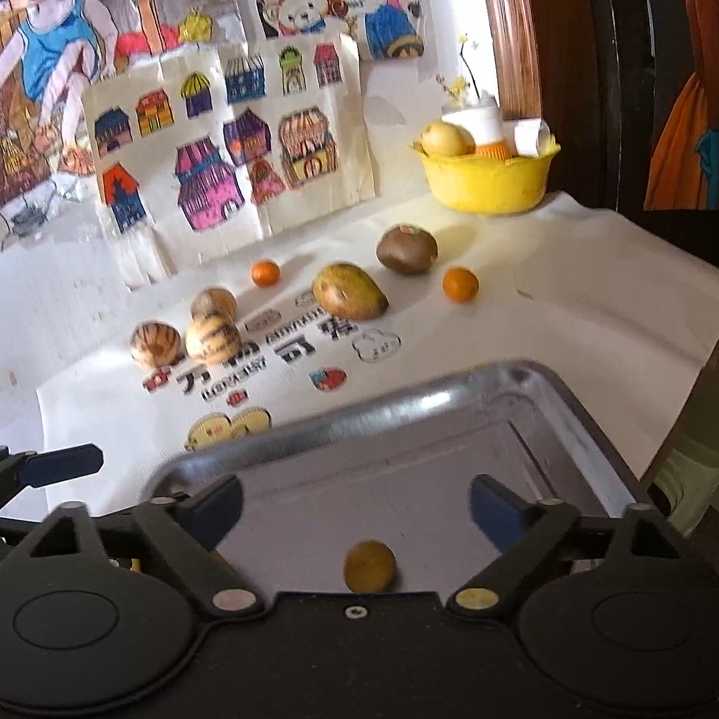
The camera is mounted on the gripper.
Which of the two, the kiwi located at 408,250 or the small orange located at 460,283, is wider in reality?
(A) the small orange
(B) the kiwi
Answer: (B) the kiwi
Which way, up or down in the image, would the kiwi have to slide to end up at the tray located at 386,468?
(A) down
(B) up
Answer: (A) down
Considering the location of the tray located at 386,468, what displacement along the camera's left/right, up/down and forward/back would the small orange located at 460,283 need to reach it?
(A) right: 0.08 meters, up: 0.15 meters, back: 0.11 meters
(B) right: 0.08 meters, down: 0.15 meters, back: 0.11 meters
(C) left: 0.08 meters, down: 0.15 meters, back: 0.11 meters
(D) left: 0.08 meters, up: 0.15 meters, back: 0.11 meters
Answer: (C) left: 0.08 meters, down: 0.15 meters, back: 0.11 meters
